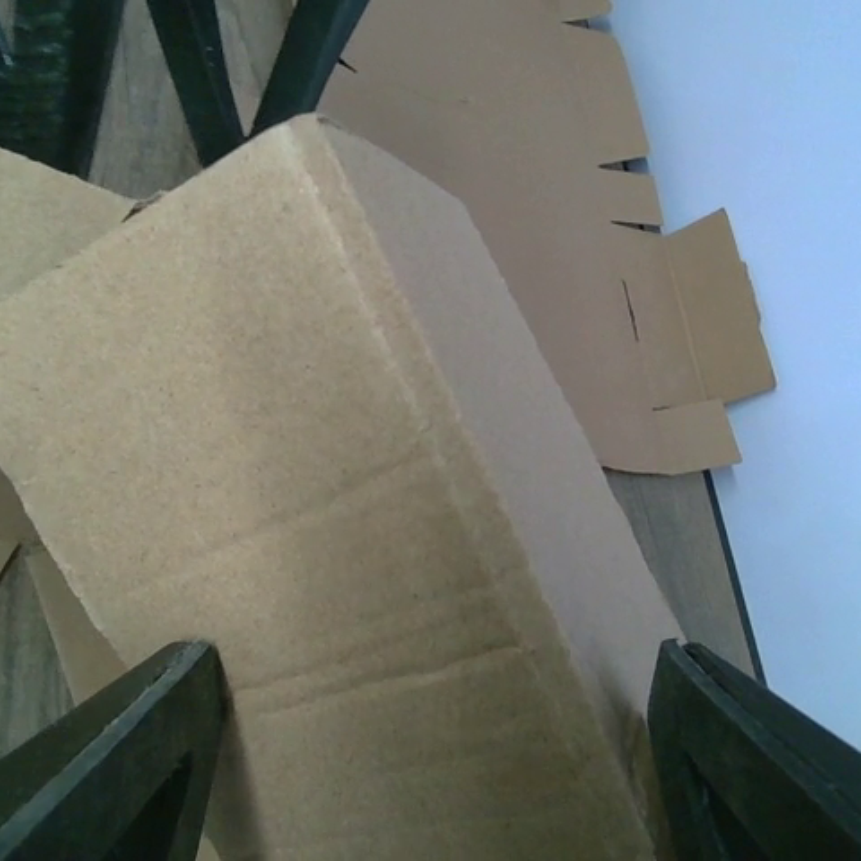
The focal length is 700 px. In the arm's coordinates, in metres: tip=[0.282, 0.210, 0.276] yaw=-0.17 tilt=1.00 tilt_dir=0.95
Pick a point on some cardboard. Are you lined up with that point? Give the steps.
Cardboard: pixel (266, 434)
Spot straight below the gripper: (434, 683)
Error right in the picture ≈ -0.029 m
Error up in the picture ≈ 0.027 m
Picture right, in the arm's axes = (cos(yaw), sin(yaw)) = (cos(-0.17), sin(-0.17)) = (0.986, -0.169)
Picture up, in the arm's axes = (-sin(yaw), cos(yaw)) = (0.169, 0.986)
Move = error right × picture right + error up × picture up = -0.029 × (0.986, -0.169) + 0.027 × (0.169, 0.986) = (-0.024, 0.032) m
New position = tip + move = (0.282, 0.210) + (-0.024, 0.032) = (0.258, 0.242) m
Length of the move = √((-0.024)² + 0.032²) = 0.040 m
Lined up (within 0.02 m)? 0.040 ≥ 0.02, so no
